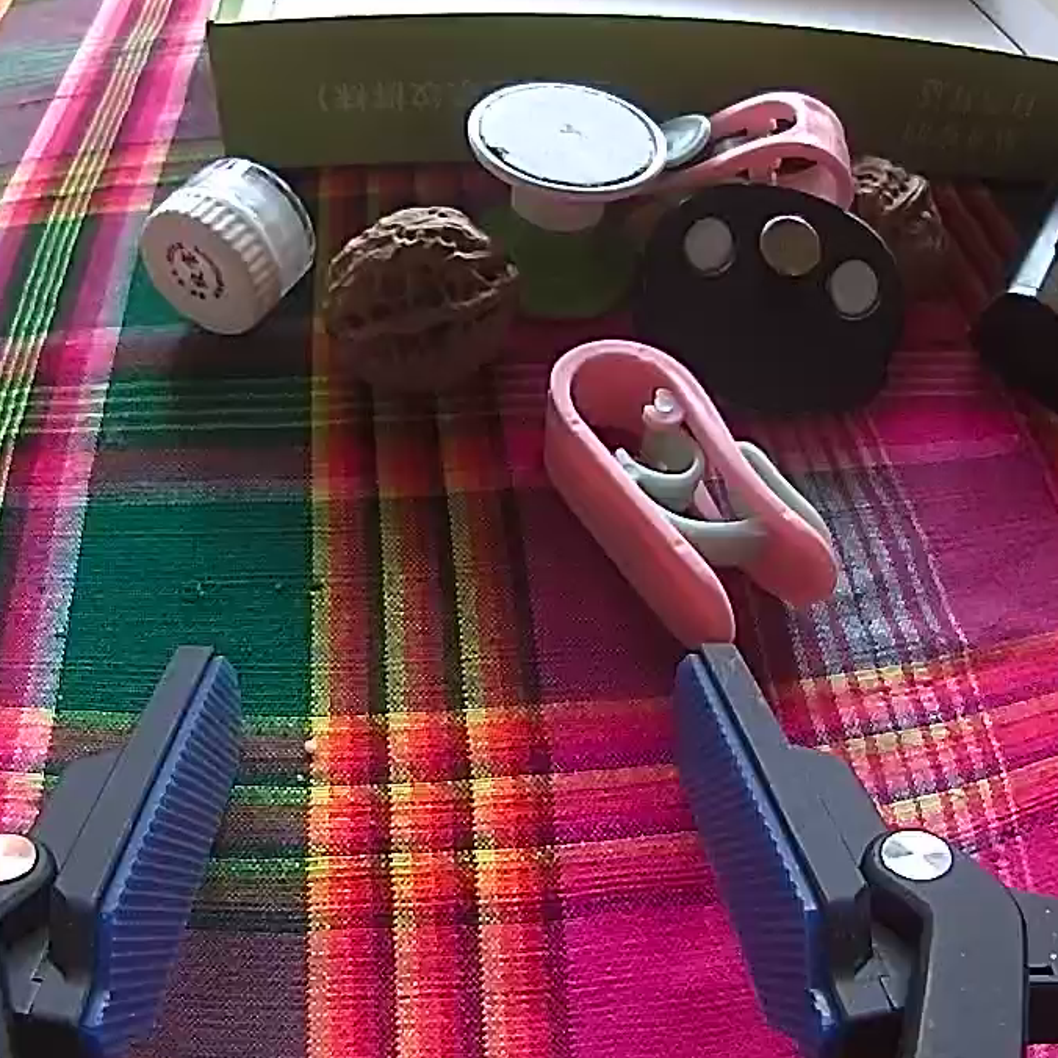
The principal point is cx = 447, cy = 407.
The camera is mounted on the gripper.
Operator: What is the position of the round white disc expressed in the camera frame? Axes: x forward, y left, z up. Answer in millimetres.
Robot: (157, -19, 48)
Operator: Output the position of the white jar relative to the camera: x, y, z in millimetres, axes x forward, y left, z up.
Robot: (154, 37, 29)
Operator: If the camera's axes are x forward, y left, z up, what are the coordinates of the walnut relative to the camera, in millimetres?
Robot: (148, 5, 19)
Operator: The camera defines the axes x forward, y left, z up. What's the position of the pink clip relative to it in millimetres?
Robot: (132, -31, -9)
